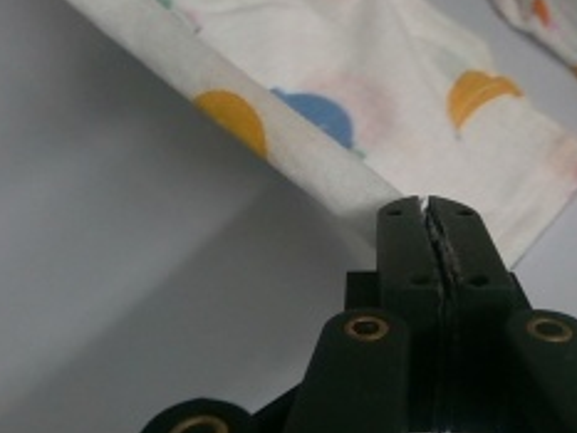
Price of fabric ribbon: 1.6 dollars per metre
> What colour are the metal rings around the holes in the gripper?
The rings are a brassy gold colour.
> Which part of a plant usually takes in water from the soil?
The roots
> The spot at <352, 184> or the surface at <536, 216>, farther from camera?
My answer is the surface at <536, 216>.
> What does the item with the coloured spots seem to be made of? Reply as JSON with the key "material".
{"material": "fabric"}
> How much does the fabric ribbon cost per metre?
The fabric ribbon costs 1.6 dollars per metre.
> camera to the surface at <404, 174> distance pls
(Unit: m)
Somewhere near 0.168 m.
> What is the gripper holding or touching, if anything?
The gripper seems to be pinching the edge of a white cloth with a colourful pattern.
